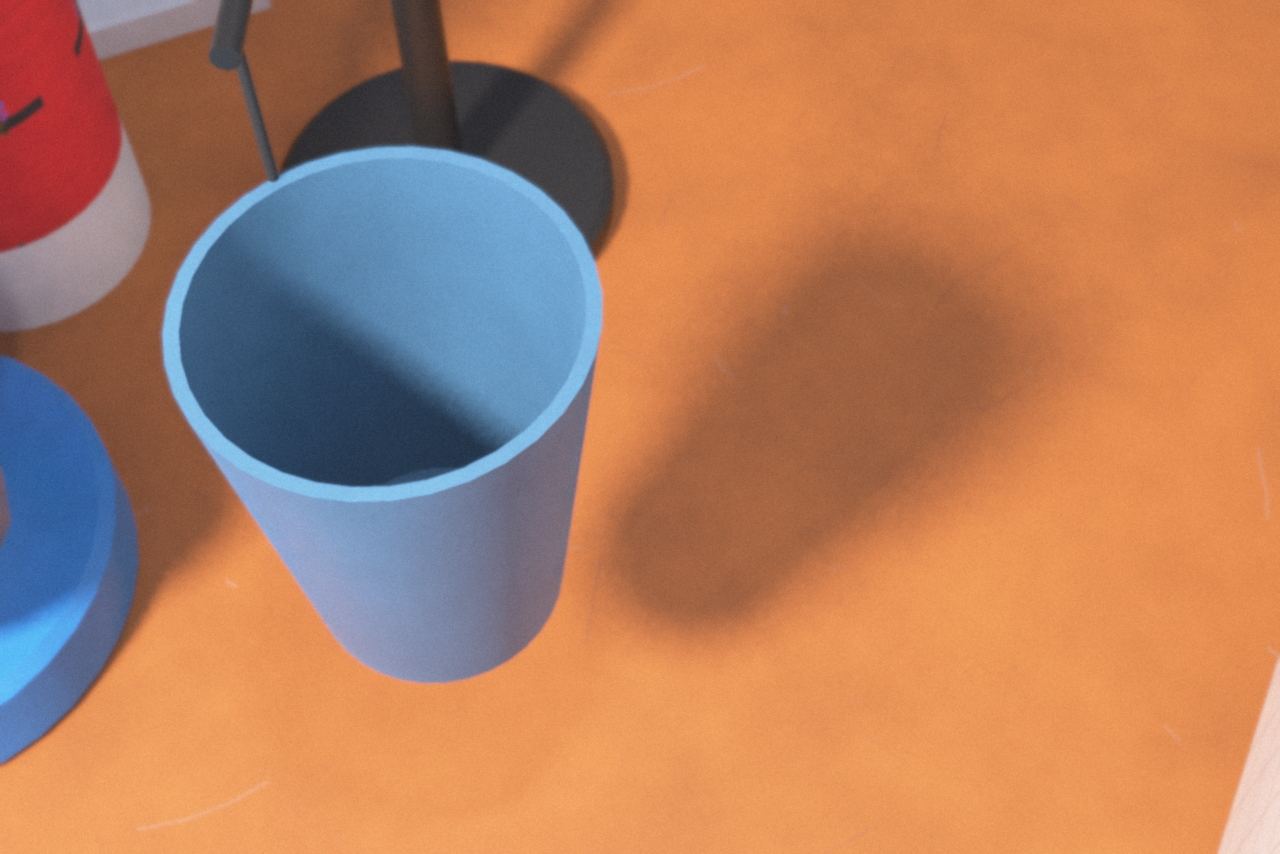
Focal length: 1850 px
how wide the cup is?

Roughly 8 centimeters

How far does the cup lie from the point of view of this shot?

Roughly 41 centimeters

